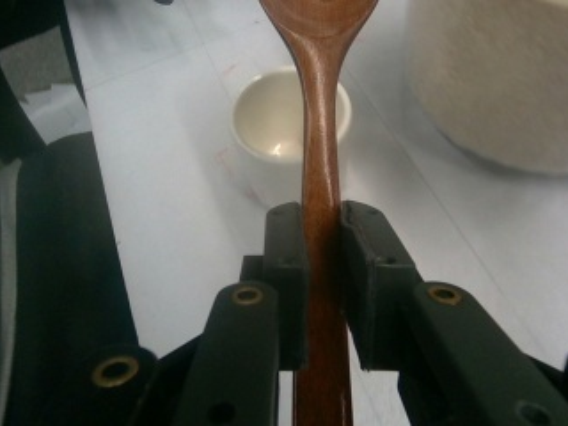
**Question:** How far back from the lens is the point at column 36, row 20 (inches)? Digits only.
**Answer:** 16.1

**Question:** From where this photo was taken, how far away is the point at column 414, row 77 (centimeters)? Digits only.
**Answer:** 24.1

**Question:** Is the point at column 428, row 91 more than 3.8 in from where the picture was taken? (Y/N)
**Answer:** Y.

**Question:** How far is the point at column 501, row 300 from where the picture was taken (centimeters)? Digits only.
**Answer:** 21.1

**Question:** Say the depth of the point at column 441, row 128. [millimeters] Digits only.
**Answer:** 240

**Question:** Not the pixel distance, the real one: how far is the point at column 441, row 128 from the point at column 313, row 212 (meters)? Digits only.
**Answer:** 0.179

